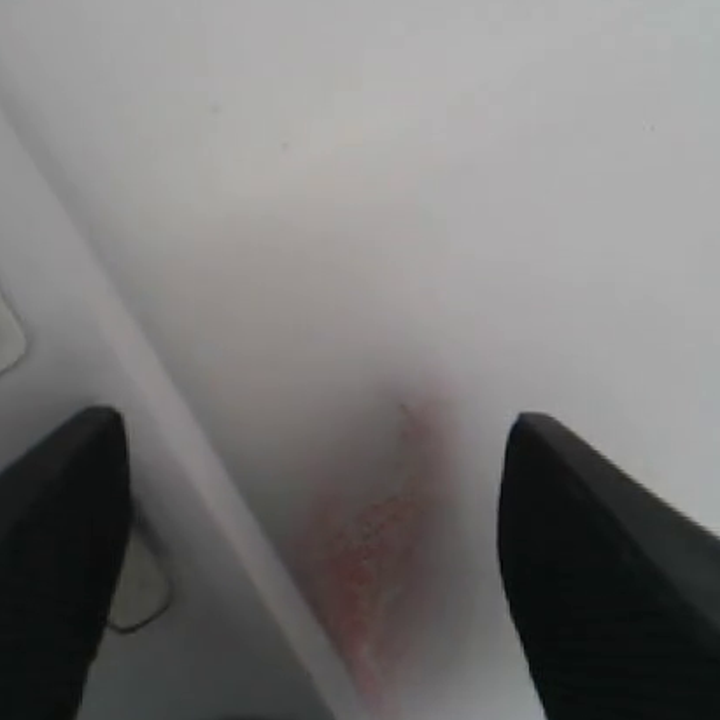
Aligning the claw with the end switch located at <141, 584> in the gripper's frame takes 2.5 cm to the left and 0.9 cm down.
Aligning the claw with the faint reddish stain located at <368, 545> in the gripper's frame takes 0.9 cm to the right and 1.5 cm down.
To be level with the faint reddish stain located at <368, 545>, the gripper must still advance 1.4 cm.
